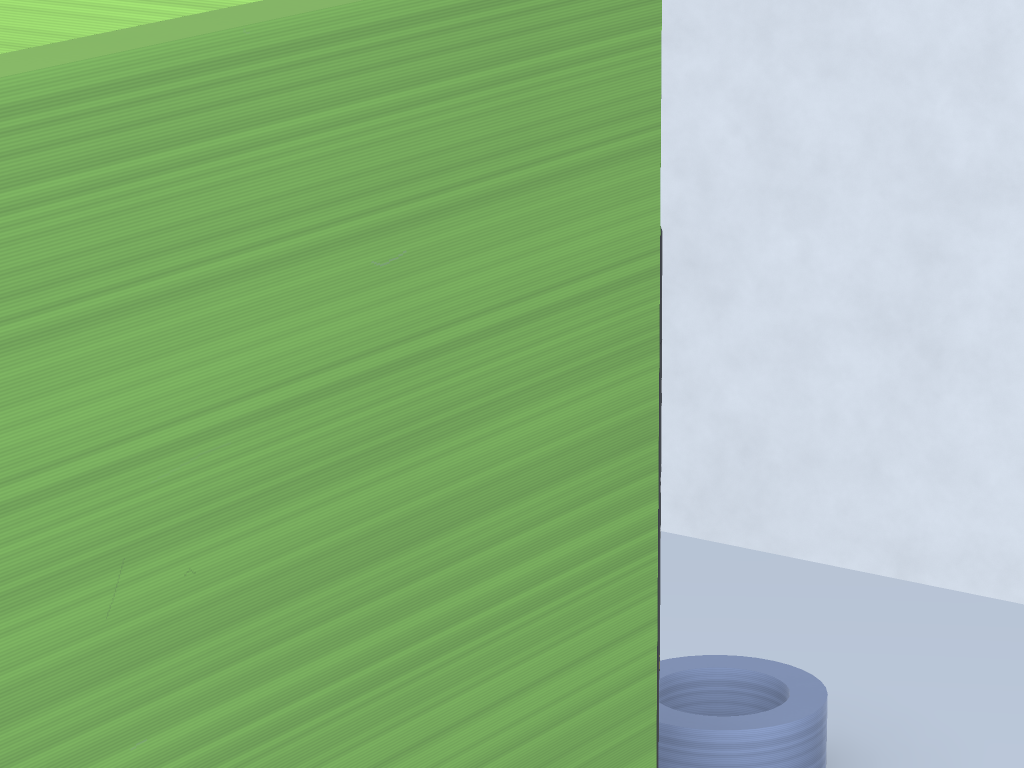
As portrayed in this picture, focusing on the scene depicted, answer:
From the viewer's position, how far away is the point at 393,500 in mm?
473

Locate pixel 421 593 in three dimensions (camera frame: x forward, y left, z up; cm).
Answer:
(48.2, 1.3, -3.0)

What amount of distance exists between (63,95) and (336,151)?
0.185 feet

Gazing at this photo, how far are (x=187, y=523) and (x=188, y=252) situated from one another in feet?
0.118

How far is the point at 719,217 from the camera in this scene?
3.236 m

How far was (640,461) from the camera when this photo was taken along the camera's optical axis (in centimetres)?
52.8

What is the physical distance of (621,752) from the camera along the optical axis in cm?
53.7

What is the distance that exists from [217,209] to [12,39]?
159mm

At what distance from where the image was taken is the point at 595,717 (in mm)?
528

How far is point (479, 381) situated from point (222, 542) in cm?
6.1

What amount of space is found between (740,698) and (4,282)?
407 millimetres

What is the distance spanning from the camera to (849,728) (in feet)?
2.598

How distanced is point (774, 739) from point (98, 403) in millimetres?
353

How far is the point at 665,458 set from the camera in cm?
332.3

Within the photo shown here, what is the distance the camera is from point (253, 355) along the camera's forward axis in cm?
44.1

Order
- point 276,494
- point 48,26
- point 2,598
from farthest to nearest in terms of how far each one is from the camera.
point 48,26, point 276,494, point 2,598

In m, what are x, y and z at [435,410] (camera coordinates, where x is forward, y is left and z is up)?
(0.478, 0.011, -0.004)

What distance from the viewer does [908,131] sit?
3136 millimetres

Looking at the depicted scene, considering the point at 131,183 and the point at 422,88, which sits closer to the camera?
the point at 131,183

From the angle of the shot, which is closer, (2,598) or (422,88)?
(2,598)

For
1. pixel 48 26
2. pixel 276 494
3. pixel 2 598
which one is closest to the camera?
pixel 2 598

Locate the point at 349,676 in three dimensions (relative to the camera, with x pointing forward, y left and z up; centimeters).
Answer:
(47.0, 2.3, -4.1)

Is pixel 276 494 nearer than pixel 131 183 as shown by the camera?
No
